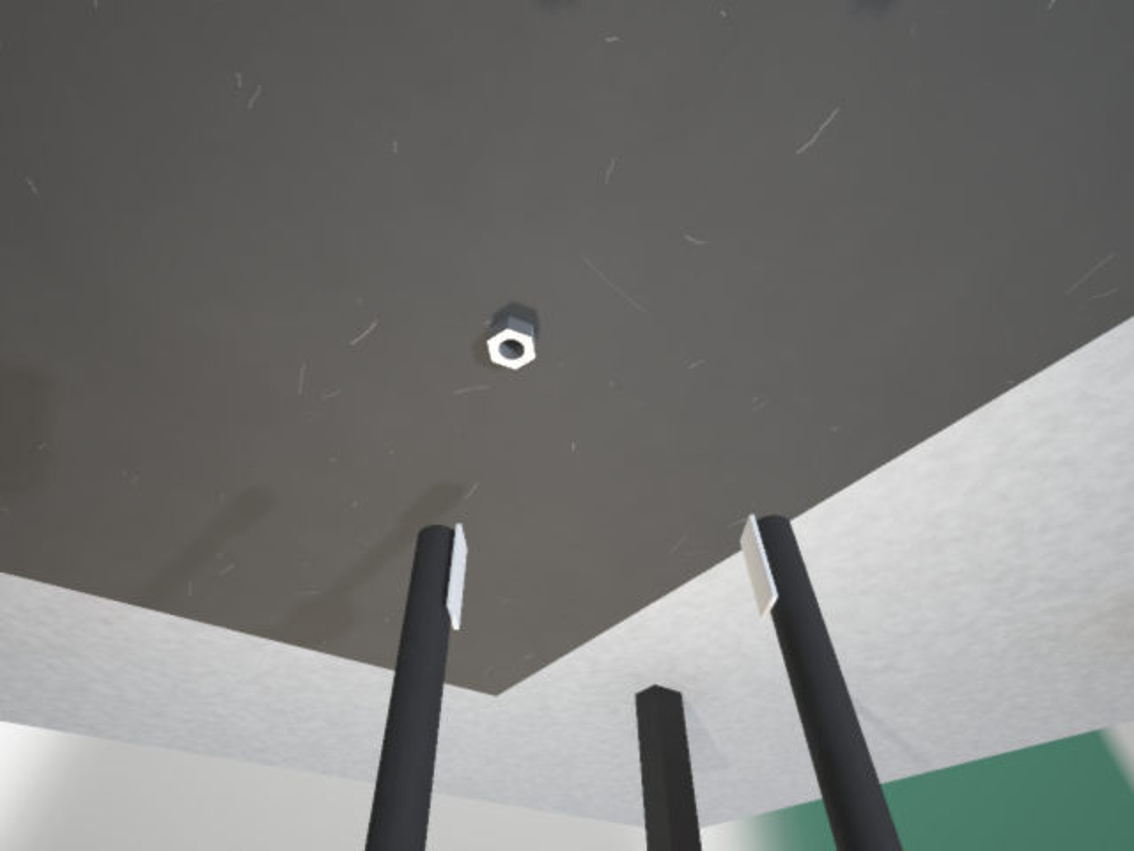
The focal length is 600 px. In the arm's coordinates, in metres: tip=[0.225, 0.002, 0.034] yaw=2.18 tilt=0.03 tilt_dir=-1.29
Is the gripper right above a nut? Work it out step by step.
Nut: at (512, 351)
Spot straight below the gripper: (591, 283)
Offset right in the picture: about -0.029 m
Offset up in the picture: about -0.028 m
Picture right, in the arm's axes = (cos(yaw), sin(yaw)) = (cos(2.18), sin(2.18)) = (-0.572, 0.820)
Picture up, in the arm's axes = (-sin(yaw), cos(yaw)) = (-0.820, -0.572)
Move = offset right * picture right + offset up * picture up = -0.029 * (-0.572, 0.820) + (-0.028) * (-0.820, -0.572) = (0.040, -0.008) m
Goal = tip + move = (0.225, 0.002) + (0.040, -0.008) = (0.265, -0.006) m
Distance to move = sqrt(0.040^2 + (-0.008)^2) = 0.041 m
Lined up (within 0.02 m)? 0.041 >= 0.02, so no
